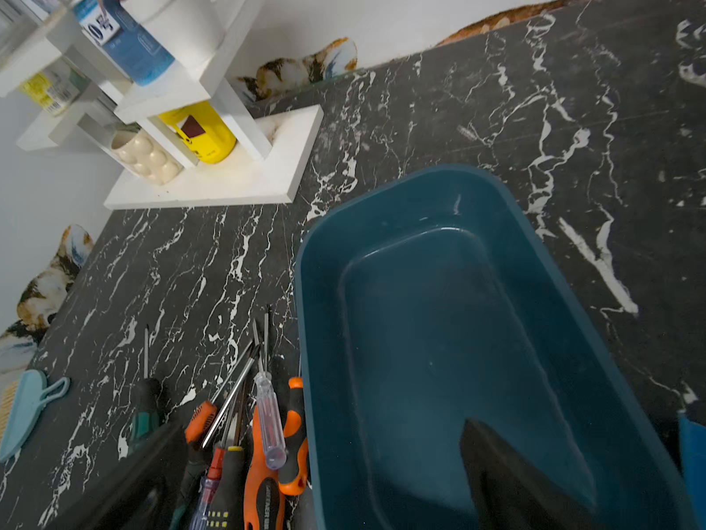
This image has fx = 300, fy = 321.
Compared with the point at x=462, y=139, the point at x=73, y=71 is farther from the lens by 7.3 cm.
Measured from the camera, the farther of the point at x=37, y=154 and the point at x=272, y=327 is the point at x=37, y=154.
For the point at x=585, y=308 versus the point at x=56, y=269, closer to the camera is the point at x=585, y=308.
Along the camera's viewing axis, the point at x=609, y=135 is 28.2 cm out.
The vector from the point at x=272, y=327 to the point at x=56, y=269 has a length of 57.6 cm.
